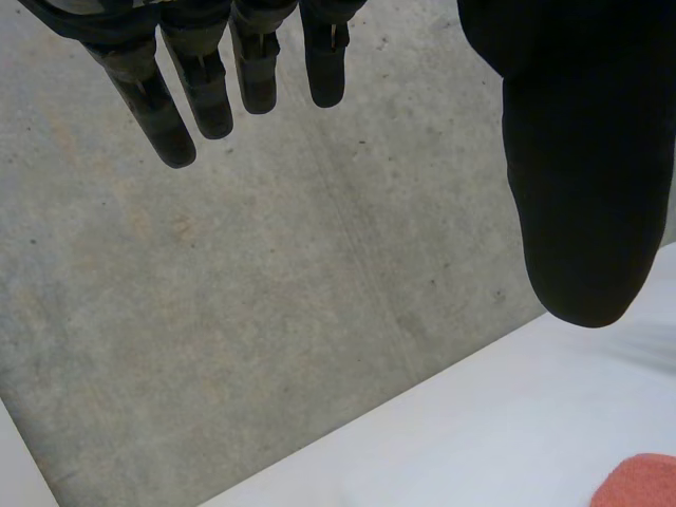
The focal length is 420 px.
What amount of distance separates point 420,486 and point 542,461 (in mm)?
138

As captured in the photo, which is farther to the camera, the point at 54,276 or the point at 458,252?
the point at 458,252

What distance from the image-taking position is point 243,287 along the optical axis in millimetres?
658

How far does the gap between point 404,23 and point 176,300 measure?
23.61 inches

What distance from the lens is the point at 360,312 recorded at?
27.73 inches

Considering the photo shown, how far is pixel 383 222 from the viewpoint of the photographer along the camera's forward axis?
2.337 feet

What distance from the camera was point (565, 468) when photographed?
0.425 meters

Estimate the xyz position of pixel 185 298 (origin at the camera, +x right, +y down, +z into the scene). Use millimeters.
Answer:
(-236, 64, 637)

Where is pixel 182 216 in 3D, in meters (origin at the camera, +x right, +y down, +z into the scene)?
(-0.240, -0.063, 0.635)

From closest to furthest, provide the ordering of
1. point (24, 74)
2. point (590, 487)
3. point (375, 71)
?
point (590, 487), point (24, 74), point (375, 71)

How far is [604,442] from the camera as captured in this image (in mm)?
439

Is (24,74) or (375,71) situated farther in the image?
(375,71)

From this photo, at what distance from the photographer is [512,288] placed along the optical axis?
2.540 ft

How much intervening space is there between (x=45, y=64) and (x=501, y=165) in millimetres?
749

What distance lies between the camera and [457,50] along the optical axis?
29.14 inches

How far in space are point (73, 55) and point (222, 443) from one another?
2.042 ft

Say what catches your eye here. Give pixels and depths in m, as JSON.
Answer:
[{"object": "towel", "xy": [639, 481], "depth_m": 0.361}]

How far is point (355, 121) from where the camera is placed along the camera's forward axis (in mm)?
698
